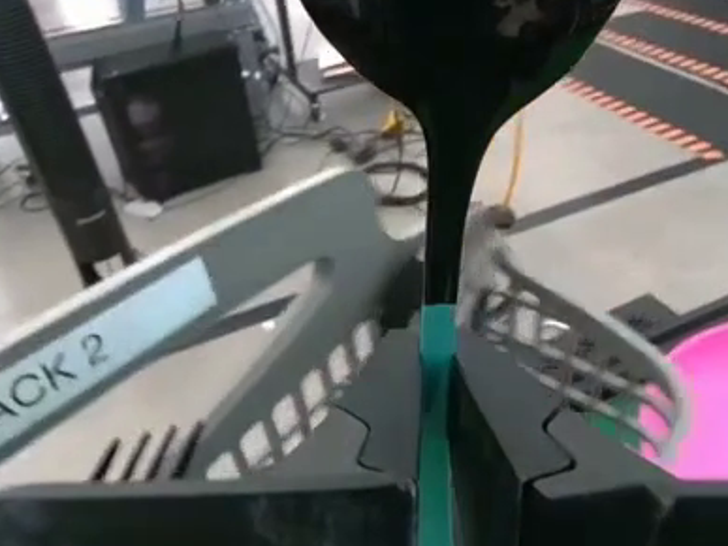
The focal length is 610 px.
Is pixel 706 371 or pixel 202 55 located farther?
pixel 202 55

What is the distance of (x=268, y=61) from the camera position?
2.607m

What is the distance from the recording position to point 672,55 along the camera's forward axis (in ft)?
8.996

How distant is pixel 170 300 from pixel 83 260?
61.55 inches

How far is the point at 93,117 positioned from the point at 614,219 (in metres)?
2.070

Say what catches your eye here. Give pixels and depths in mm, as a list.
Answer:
- spoon (435, 29): 84 mm

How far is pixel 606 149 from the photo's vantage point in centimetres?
214.3

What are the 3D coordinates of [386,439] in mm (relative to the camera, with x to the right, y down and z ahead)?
(3, 18, 68)

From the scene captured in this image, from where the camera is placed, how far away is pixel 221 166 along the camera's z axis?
2254mm

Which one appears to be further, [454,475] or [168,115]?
[168,115]

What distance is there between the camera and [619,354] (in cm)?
18.5

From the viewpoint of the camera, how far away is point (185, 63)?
1.990 meters

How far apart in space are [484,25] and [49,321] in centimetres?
8.7

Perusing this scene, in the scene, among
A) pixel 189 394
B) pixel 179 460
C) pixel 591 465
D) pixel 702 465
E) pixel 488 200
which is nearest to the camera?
pixel 591 465

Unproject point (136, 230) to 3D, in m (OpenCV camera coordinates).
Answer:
(-0.769, -0.144, 2.076)

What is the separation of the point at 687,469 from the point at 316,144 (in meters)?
2.282

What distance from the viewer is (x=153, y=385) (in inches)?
59.45

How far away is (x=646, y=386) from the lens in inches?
7.37
